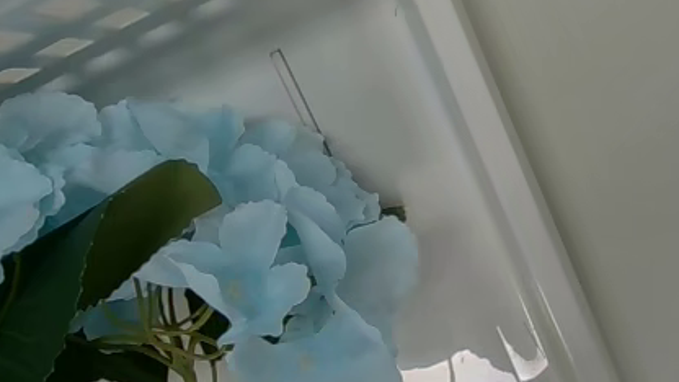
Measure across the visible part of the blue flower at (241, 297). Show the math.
Physical span ≈ 3.0 cm
Endpoints: (211, 242), (262, 335)
Apparent span = sqrt((262 - 211)^2 + (335 - 242)^2) = 106 px
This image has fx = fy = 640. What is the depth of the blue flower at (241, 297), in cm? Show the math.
Distance = focal length * physical span / apparent span = 640 * 3.0 / 106 = 18.1 cm
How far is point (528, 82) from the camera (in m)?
0.269
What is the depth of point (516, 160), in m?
0.240
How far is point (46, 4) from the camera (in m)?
0.189
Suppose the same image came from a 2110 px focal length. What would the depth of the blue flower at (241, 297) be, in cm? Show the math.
Distance = focal length * physical span / apparent span = 2110 * 3.0 / 106 = 59.7 cm
